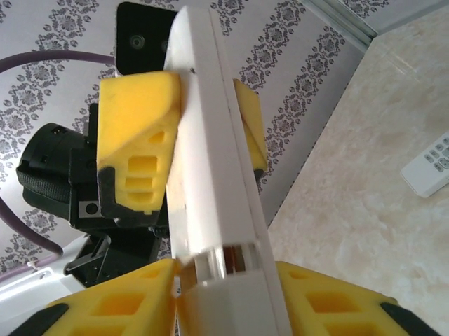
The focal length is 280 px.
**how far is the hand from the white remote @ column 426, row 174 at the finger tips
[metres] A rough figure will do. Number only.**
0.36

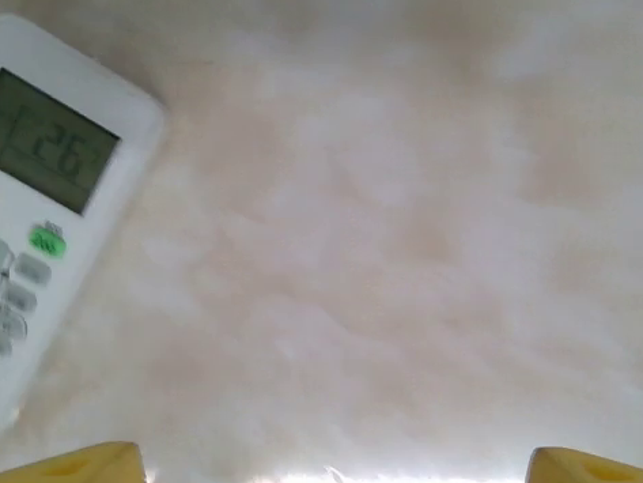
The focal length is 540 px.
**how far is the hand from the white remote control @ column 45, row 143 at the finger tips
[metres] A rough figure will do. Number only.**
0.13

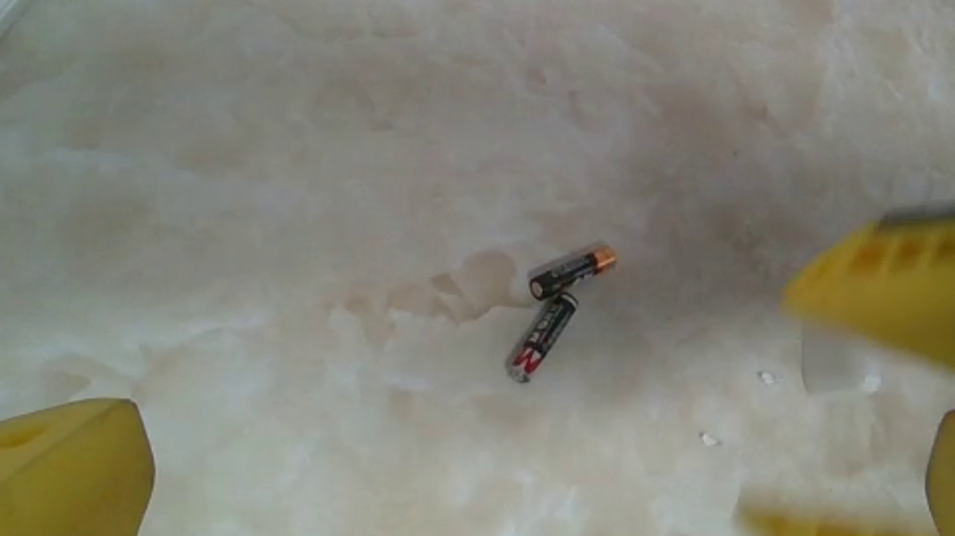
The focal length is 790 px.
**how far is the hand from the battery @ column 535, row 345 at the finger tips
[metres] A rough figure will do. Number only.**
0.23

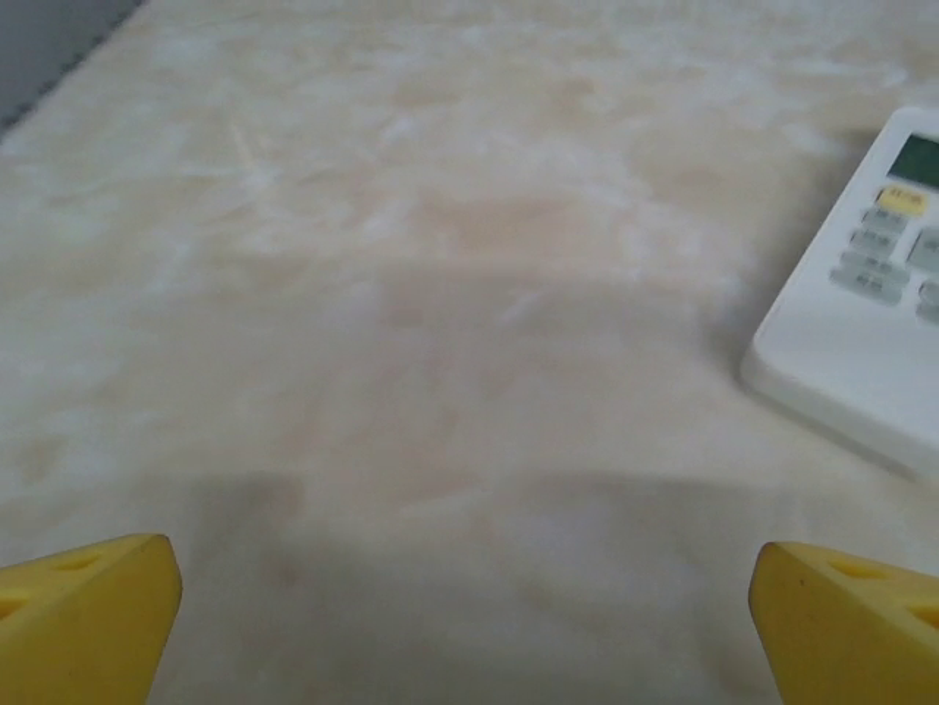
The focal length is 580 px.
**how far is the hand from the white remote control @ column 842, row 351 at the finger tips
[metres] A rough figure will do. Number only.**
0.11

